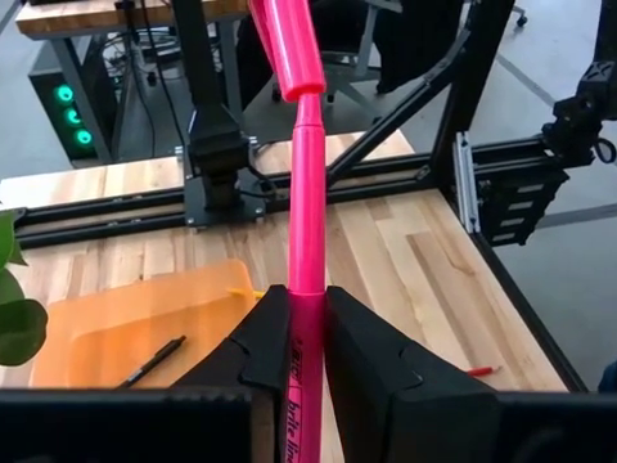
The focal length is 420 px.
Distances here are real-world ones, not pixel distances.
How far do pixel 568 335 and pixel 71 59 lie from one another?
76.74 inches

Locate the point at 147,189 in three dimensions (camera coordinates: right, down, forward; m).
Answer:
(-0.279, -0.072, 0.699)

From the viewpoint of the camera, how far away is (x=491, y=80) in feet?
8.603

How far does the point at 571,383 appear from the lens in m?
0.497

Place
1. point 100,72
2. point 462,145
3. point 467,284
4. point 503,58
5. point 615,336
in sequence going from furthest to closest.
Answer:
point 503,58 > point 100,72 > point 615,336 > point 462,145 > point 467,284

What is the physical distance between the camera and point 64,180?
28.00 inches

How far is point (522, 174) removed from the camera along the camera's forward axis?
733 millimetres

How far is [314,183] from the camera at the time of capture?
108mm

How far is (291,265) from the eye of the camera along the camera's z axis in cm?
10.5

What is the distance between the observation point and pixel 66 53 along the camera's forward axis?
136.7cm

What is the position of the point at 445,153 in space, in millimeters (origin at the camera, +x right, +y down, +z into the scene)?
(210, -120, 664)

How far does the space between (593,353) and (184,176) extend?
1433 mm

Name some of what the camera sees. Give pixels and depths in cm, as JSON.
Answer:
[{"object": "black pen", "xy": [151, 364], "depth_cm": 48.7}]

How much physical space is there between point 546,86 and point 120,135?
7.935 feet

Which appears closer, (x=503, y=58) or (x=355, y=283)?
(x=355, y=283)

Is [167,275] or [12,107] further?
[12,107]

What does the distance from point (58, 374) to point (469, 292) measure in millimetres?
537

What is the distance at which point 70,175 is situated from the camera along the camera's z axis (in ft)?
2.364
